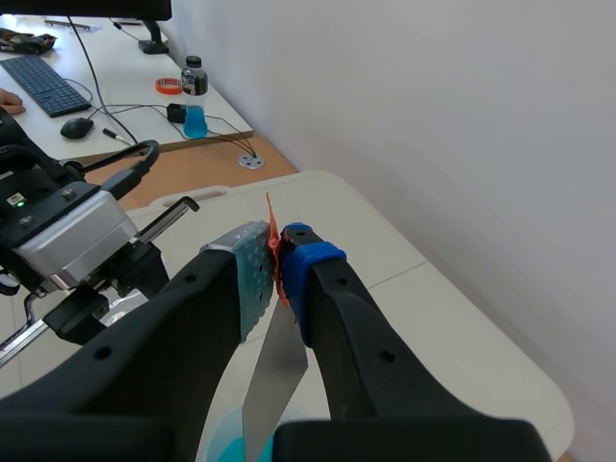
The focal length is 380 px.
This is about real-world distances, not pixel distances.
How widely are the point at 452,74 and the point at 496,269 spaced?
1.099 feet

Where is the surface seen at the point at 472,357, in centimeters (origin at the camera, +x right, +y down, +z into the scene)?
(20.0, 16.3, 47.3)

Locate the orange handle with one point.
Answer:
(272, 240)

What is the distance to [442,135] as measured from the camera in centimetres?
66.0

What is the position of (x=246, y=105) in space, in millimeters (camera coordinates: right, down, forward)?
(-217, -401, 1221)

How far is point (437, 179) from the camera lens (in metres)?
0.696

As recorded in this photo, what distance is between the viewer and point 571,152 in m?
0.503

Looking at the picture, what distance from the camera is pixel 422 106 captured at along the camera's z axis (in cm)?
67.8

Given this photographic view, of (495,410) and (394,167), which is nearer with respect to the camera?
(495,410)

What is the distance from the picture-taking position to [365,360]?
2.53 inches

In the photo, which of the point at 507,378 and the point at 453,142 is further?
the point at 453,142

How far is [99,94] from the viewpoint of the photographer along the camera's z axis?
1.174m

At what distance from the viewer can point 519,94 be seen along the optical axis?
53.7 centimetres

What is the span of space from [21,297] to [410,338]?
0.465 meters

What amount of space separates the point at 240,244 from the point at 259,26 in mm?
1094

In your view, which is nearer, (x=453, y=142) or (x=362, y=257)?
(x=362, y=257)

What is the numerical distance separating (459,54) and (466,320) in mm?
411

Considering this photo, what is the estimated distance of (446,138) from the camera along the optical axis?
65.6 centimetres
